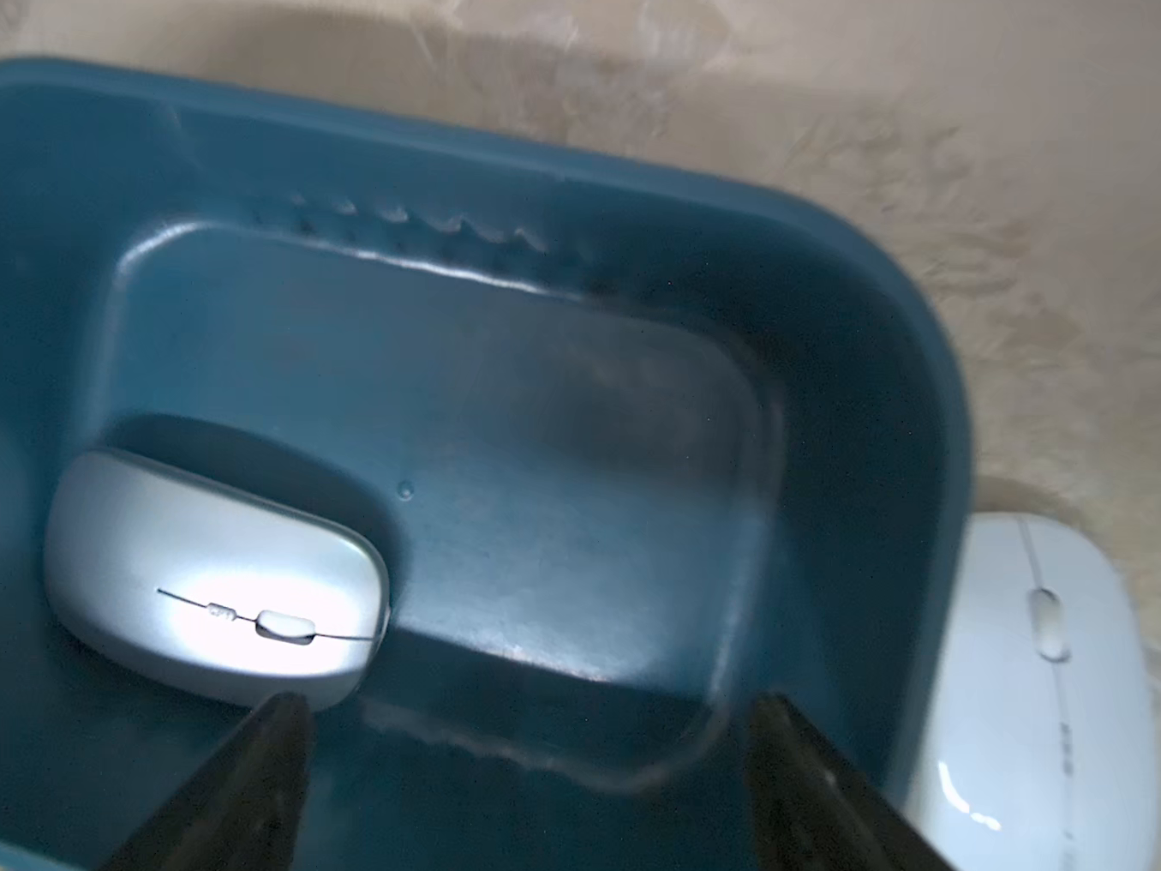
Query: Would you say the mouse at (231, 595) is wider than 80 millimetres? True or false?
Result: False
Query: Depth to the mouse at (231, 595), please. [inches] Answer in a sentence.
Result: The depth of the mouse at (231, 595) is 6.6 inches.
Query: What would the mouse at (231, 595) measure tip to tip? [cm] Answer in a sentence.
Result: At full length, the mouse at (231, 595) measures close to 10.6 centimetres.
